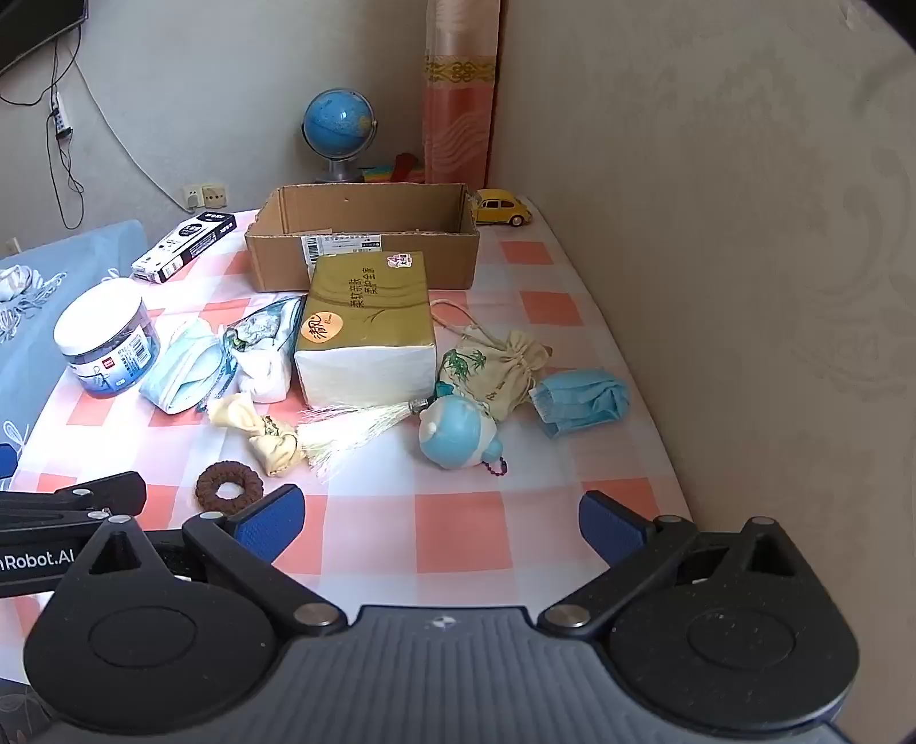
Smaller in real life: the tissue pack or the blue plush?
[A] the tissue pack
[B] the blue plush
[B]
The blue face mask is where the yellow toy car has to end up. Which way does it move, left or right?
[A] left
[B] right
[A]
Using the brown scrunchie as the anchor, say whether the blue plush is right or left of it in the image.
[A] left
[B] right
[B]
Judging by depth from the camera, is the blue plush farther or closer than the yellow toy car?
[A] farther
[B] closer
[B]
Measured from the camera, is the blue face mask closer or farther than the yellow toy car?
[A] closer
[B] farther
[A]
